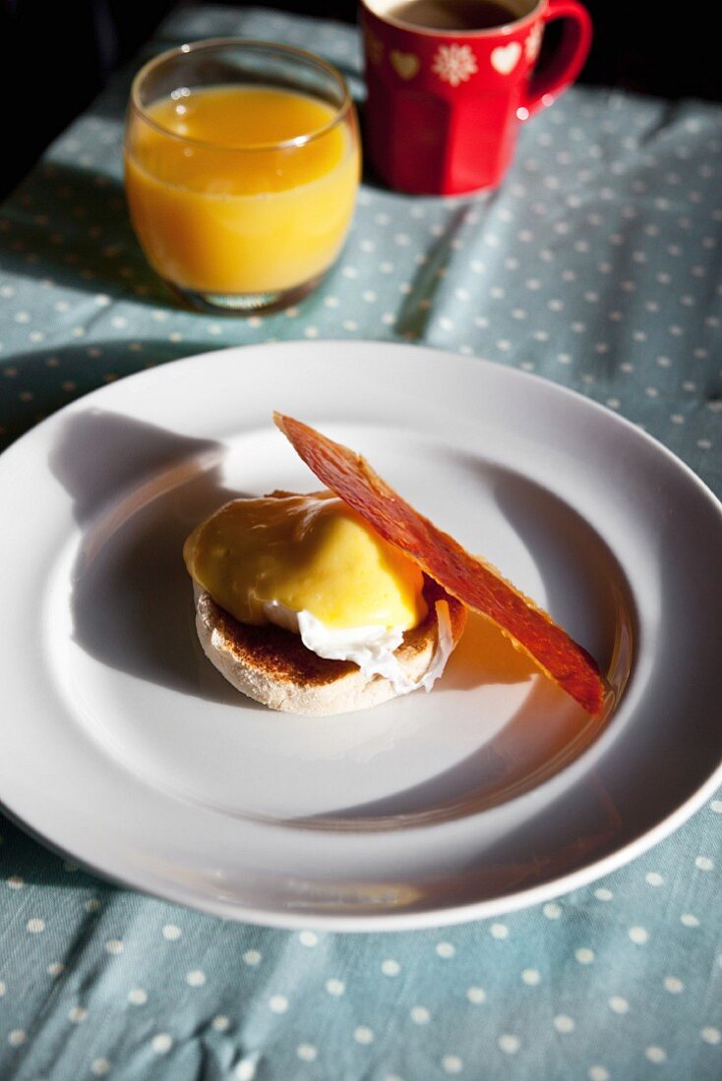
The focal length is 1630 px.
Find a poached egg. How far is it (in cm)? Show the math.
Position in the image: (317, 581)
Edges: (203, 522), (451, 648)
Size in pixels = sqrt((451 - 203)^2 + (648 - 522)^2) = 278 px
Real size: about 8.9 cm
Depth = focal length * real size / size in pixels = 1630 * 8.9 / 278 = 52.2 cm
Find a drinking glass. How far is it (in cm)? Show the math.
Position in the image: (241, 170)
Edges: (233, 38), (246, 311)
Size in pixels = sqrt((246 - 233)^2 + (311 - 38)^2) = 273 px
Real size: about 10.9 cm
Depth = focal length * real size / size in pixels = 1630 * 10.9 / 273 = 65.1 cm
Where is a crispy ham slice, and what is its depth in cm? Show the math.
Position in the image: (450, 562)
Edges: (273, 413), (602, 695)
Size in pixels = sqrt((602 - 273)^2 + (695 - 413)^2) = 433 px
Real size: about 13.5 cm
Depth = focal length * real size / size in pixels = 1630 * 13.5 / 433 = 50.8 cm
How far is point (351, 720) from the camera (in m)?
0.514
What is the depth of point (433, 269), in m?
0.711
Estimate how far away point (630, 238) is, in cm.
72.9
